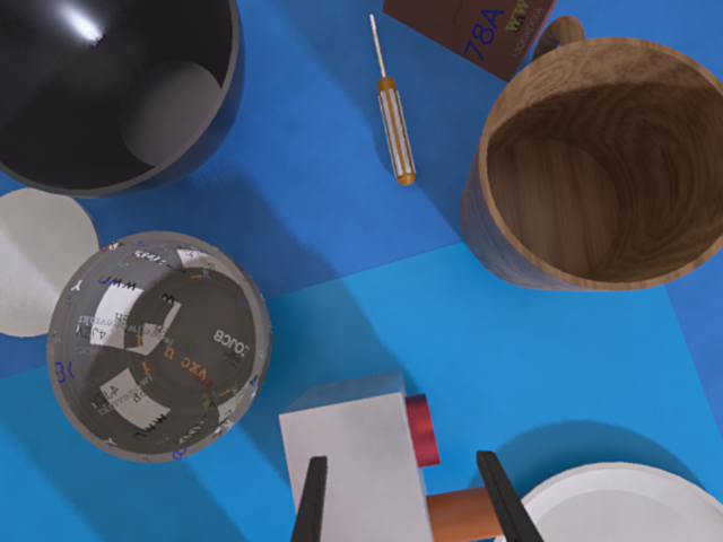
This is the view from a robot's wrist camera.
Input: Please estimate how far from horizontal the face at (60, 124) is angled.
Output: about 59°
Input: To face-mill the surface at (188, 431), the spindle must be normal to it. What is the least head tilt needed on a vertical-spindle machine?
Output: about 72°
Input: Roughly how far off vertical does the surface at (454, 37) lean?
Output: about 21°
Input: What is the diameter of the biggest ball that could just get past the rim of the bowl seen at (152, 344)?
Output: about 10.1 centimeters
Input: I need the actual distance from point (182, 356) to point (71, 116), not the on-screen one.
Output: about 15.8 centimeters
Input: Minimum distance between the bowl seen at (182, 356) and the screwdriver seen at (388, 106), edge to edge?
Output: about 10.1 centimeters
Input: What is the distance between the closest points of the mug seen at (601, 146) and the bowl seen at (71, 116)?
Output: about 11.4 centimeters
